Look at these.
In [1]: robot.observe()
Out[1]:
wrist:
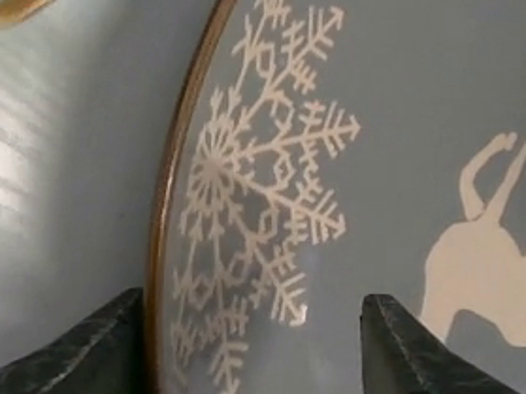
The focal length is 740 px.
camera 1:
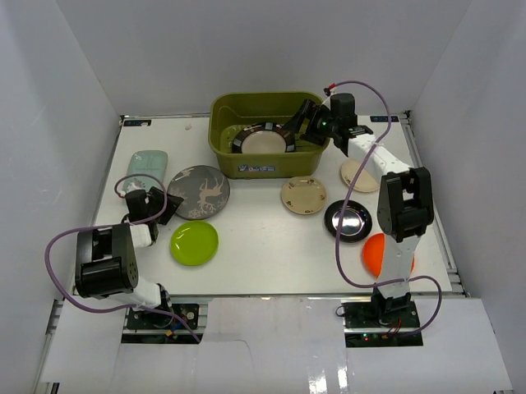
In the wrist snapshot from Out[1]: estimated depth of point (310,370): 0.17 m
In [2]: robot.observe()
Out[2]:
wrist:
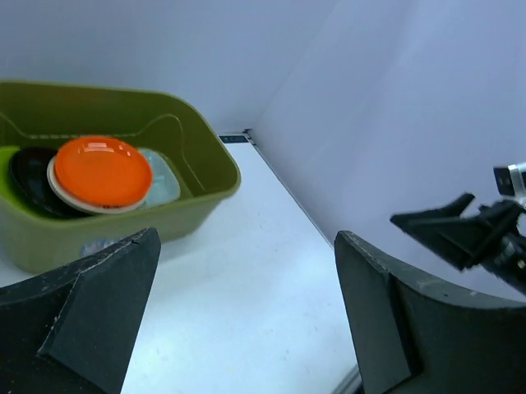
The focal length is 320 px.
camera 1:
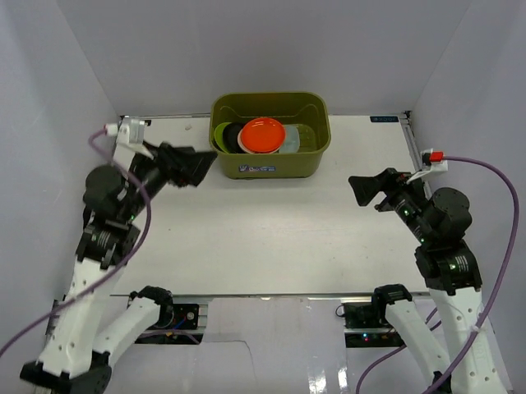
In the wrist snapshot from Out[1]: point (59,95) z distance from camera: 0.13 m
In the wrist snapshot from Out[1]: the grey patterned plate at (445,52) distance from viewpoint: 0.19 m
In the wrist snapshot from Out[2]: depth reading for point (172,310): 0.55 m
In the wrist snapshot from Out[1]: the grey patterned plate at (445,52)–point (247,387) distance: 0.10 m
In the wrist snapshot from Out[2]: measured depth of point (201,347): 0.53 m
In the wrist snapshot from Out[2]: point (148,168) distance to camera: 0.58 m
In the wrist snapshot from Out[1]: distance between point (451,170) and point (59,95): 0.12 m
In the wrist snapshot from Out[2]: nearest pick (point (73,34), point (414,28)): point (73,34)
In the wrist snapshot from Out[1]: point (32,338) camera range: 0.14 m
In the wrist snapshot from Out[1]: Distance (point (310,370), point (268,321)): 0.02 m
